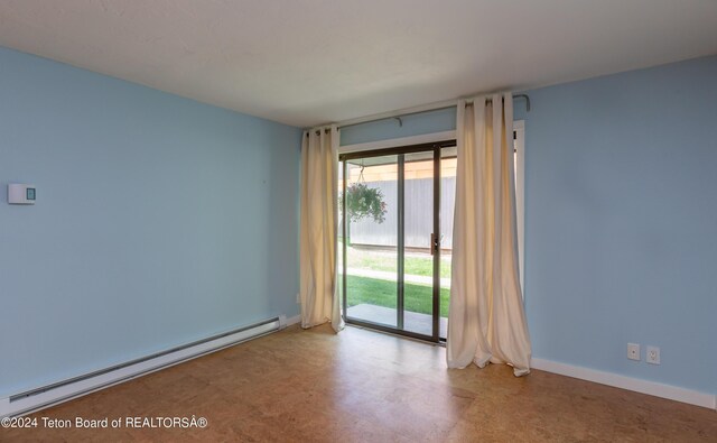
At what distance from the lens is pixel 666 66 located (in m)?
2.64

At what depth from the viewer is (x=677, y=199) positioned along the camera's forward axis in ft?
8.58

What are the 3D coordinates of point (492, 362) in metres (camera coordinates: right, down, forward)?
(1.21, 1.28, 3.28)

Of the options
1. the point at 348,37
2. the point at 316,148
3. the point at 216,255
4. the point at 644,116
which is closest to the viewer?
the point at 348,37

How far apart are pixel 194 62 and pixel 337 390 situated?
8.78ft

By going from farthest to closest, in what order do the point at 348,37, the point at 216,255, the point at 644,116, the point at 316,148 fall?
1. the point at 316,148
2. the point at 216,255
3. the point at 644,116
4. the point at 348,37

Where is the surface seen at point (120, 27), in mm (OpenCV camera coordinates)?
(-1400, -1140, 2127)

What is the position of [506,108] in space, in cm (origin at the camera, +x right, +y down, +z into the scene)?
(128, -98, 313)

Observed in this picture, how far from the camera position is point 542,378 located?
9.79 feet

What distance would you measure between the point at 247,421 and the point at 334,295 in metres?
1.97

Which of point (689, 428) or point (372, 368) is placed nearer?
point (689, 428)

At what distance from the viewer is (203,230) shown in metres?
3.59

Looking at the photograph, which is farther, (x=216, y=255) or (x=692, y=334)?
(x=216, y=255)

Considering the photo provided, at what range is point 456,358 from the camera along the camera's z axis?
3270mm

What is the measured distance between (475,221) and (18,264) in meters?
3.50

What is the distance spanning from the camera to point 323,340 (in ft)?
12.9

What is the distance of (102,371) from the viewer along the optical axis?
9.25 feet

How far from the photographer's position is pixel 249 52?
2.45 m

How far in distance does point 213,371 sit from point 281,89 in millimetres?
2536

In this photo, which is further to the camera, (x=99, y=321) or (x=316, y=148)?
(x=316, y=148)

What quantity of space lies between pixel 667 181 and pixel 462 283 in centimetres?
172

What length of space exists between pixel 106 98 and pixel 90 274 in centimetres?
139

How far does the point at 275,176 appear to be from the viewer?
14.1 ft
